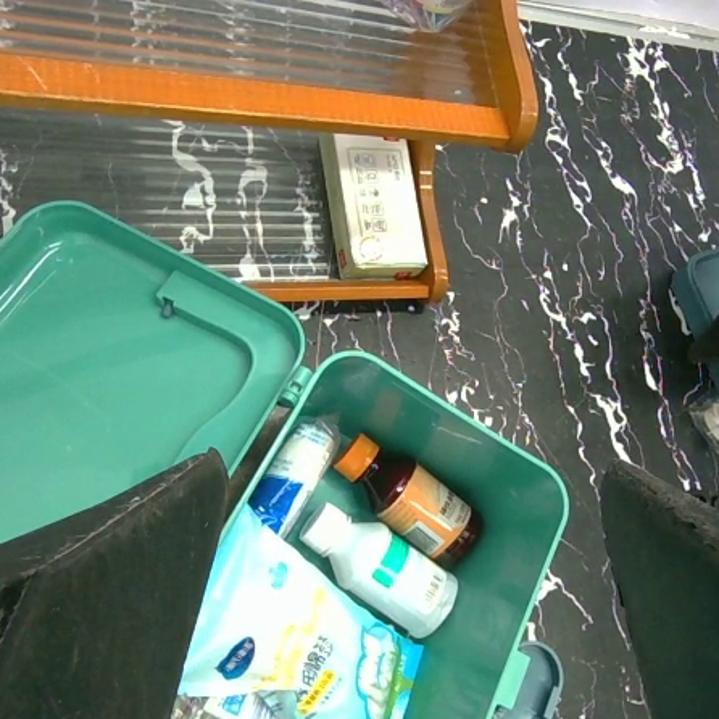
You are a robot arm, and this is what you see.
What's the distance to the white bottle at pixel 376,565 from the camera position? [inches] about 14.7 inches
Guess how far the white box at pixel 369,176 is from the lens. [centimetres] about 44.0 centimetres
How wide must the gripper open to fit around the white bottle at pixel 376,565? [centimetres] about 4.2 centimetres
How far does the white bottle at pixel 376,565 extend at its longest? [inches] about 4.0 inches
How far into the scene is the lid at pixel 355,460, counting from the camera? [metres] about 0.397 metres
